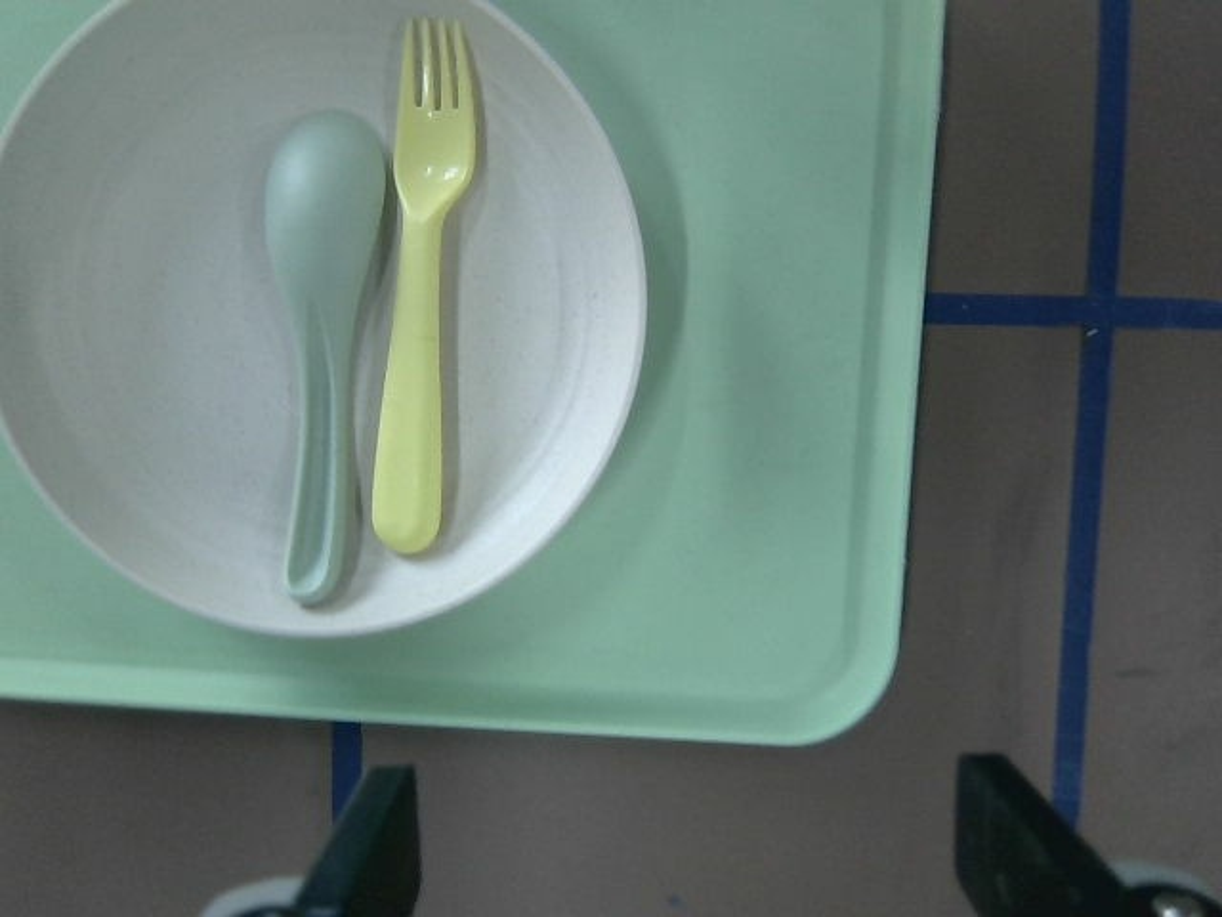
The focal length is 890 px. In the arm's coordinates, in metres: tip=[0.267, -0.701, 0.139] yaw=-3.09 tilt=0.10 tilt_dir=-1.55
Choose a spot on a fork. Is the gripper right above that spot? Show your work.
Fork: pixel (434, 134)
Going straight down, the gripper lands at: (654, 634)
Gap right in the image ~ -0.066 m
Gap up in the image ~ 0.159 m
Image right, in the arm's axes = (cos(yaw), sin(yaw)) = (cos(-3.09), sin(-3.09)) = (-0.999, -0.052)
Image up, in the arm's axes = (-sin(yaw), cos(yaw)) = (0.052, -0.999)
Move = gap right * image right + gap up * image up = -0.066 * (-0.999, -0.052) + 0.159 * (0.052, -0.999) = (0.074, -0.155) m
Goal = tip + move = (0.267, -0.701) + (0.074, -0.155) = (0.341, -0.856) m
Length of the move = sqrt(0.074**2 + (-0.155)**2) = 0.172 m
Lined up (within 0.02 m)? 0.172 >= 0.02, so no
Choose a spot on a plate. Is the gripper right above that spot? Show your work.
Plate: pixel (149, 411)
Going straight down, the gripper lands at: (654, 634)
Gap right in the image ~ -0.161 m
Gap up in the image ~ 0.075 m
Image right, in the arm's axes = (cos(yaw), sin(yaw)) = (cos(-3.09), sin(-3.09)) = (-0.999, -0.052)
Image up, in the arm's axes = (-sin(yaw), cos(yaw)) = (0.052, -0.999)
Move = gap right * image right + gap up * image up = -0.161 * (-0.999, -0.052) + 0.075 * (0.052, -0.999) = (0.165, -0.067) m
Goal = tip + move = (0.267, -0.701) + (0.165, -0.067) = (0.432, -0.768) m
Length of the move = sqrt(0.165**2 + (-0.067)**2) = 0.178 m
Lined up (within 0.02 m)? 0.178 >= 0.02, so no
